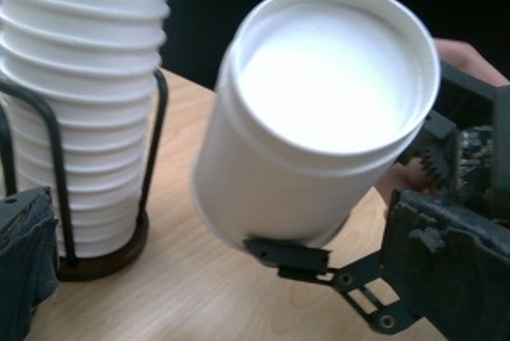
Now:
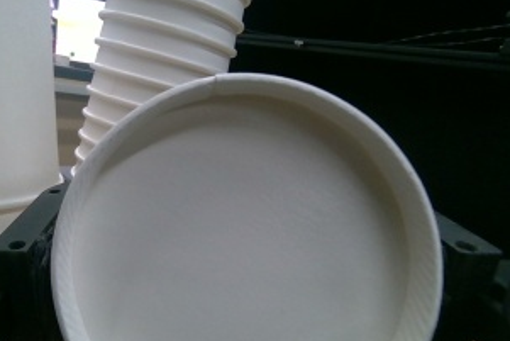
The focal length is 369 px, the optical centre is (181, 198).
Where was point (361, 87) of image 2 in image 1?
out of view
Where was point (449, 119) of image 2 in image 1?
out of view
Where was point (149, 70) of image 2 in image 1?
out of view
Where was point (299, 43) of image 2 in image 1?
out of view
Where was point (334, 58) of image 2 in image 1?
out of view
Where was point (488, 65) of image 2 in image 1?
out of view
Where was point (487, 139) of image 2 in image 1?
out of view
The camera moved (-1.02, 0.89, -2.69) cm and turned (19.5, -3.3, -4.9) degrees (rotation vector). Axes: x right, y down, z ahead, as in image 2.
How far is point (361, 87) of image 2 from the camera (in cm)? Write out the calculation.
Match in image 1: out of view, so can't triangulate
Estimated depth ~ 101.2 cm
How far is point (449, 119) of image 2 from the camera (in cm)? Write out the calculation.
Match in image 1: out of view, so can't triangulate
Estimated depth ~ 88.6 cm
